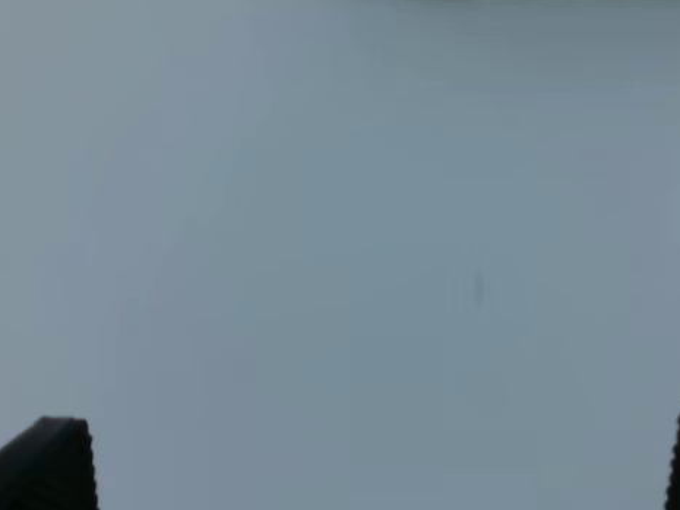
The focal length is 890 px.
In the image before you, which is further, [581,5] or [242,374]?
[581,5]

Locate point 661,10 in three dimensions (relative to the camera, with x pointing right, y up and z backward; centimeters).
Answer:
(19.7, 15.0, -54.2)

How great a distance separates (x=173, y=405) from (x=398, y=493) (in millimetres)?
113

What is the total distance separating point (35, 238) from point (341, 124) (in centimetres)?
17.6

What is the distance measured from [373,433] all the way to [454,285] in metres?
0.088

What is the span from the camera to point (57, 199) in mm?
479

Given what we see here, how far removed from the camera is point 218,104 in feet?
1.668

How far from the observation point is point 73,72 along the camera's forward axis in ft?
1.701

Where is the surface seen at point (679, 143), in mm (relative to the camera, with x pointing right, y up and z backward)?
(189, 62, -497)

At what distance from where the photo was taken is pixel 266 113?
50.6 centimetres

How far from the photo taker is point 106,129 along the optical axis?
0.500 metres

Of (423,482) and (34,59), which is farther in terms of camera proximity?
(34,59)

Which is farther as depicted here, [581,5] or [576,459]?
[581,5]

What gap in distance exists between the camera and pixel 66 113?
505 millimetres

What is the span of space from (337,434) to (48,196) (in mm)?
202

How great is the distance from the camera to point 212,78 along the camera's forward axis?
1.696 feet

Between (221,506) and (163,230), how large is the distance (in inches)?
5.81

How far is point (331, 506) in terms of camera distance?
1.320 feet

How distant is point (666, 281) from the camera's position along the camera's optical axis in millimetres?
457

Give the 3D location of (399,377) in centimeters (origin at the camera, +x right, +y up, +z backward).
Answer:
(2.9, -5.9, -43.2)

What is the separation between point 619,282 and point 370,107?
168mm
